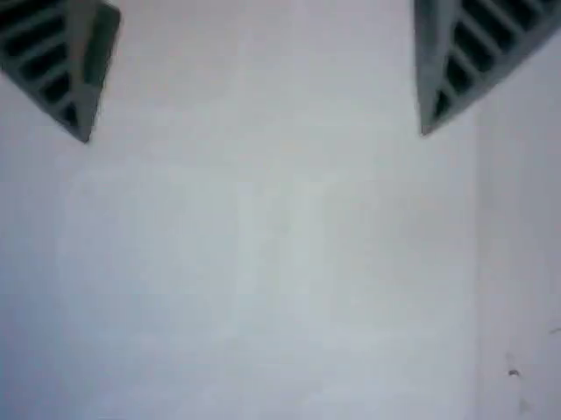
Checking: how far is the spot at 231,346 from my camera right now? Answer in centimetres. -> The camera is 23.5 cm from the spot at 231,346.
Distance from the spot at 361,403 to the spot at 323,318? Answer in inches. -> Straight line: 2.0 in.
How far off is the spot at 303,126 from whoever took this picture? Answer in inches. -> About 9.0 in.
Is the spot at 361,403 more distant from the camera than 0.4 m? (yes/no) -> no
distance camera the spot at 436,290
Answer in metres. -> Depth: 0.218 m.
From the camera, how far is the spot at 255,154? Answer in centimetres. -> Depth: 23.3 cm.
